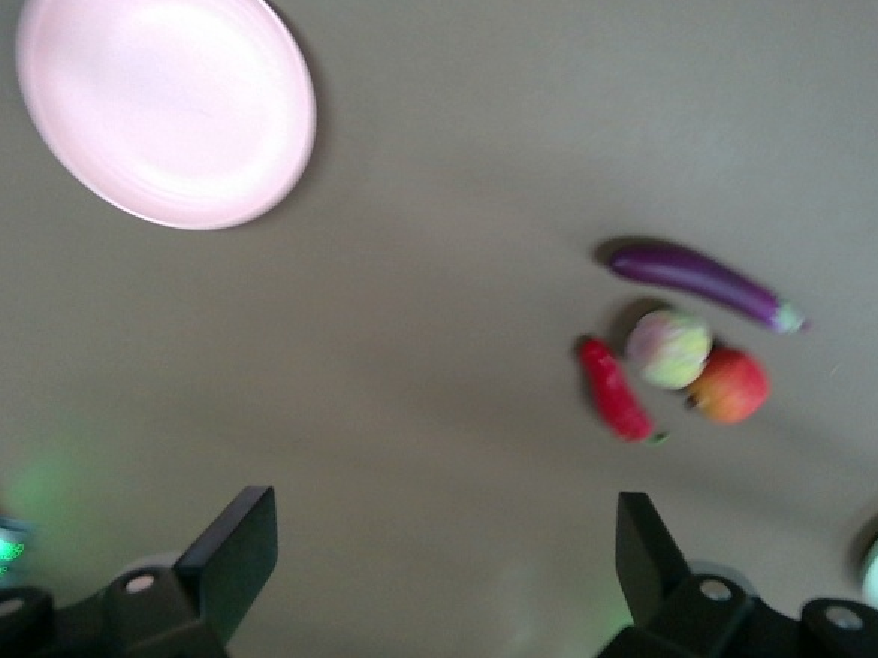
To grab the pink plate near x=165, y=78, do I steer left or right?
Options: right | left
left
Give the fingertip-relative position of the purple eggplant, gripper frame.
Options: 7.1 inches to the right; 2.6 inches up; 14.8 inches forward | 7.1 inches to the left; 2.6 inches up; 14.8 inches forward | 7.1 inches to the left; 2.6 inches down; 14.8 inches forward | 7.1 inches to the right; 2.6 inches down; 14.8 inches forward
7.1 inches to the right; 2.6 inches up; 14.8 inches forward
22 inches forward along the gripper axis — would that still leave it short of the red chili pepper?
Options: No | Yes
No
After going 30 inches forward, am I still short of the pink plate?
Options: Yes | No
No
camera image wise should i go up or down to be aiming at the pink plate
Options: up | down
up
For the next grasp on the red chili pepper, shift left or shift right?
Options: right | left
right
